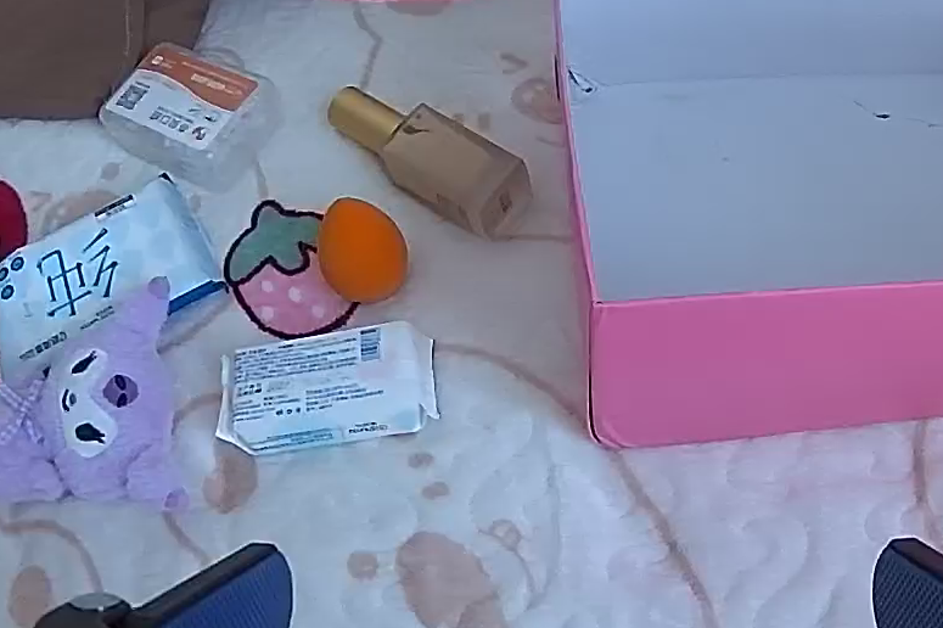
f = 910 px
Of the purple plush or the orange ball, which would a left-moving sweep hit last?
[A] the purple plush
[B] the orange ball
A
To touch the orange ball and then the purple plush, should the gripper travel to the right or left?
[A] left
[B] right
A
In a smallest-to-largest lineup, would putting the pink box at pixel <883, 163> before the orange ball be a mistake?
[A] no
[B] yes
B
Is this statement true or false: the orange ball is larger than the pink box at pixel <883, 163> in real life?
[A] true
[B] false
B
